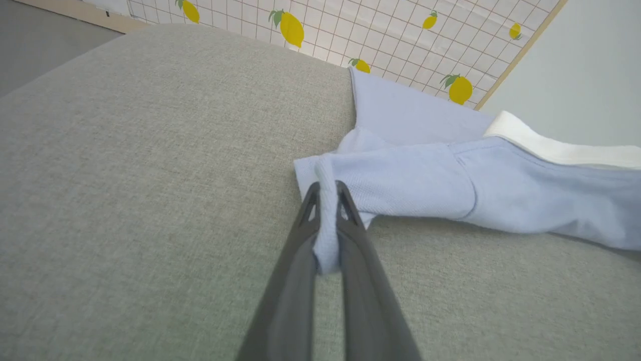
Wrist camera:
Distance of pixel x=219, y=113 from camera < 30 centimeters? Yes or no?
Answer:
yes
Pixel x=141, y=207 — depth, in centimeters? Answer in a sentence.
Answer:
The estimated depth of pixel x=141, y=207 from the camera is 14.0 centimeters.
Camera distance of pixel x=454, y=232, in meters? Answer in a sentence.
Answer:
The z-distance from the camera to pixel x=454, y=232 is 0.181 meters.
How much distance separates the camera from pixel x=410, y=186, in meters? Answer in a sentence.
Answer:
Seen from the camera, pixel x=410, y=186 lies at a depth of 0.131 meters.
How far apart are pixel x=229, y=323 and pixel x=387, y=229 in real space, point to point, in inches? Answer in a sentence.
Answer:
A straight line from pixel x=229, y=323 to pixel x=387, y=229 would be 4.4 inches long.
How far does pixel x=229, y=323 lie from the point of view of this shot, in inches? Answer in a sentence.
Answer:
Along the camera's viewing axis, pixel x=229, y=323 is 4.5 inches out.
